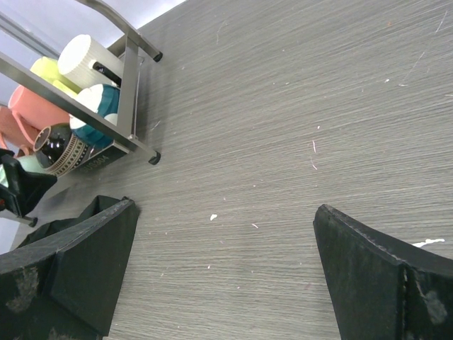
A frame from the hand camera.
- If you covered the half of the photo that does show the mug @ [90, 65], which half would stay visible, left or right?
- Right
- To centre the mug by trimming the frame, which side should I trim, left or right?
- Right
